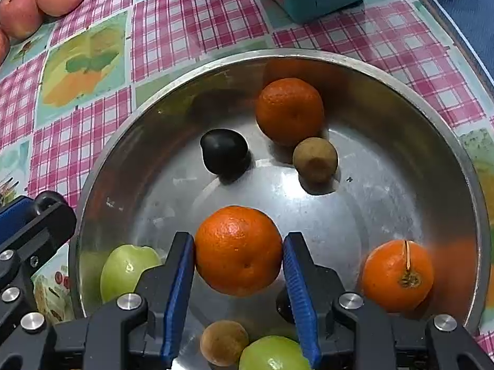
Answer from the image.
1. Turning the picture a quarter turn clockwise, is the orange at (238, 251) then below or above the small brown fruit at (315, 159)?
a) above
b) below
a) above
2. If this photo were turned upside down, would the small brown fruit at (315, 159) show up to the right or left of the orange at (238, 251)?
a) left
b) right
a) left
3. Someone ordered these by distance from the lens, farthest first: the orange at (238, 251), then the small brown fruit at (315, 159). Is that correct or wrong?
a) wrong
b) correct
a) wrong
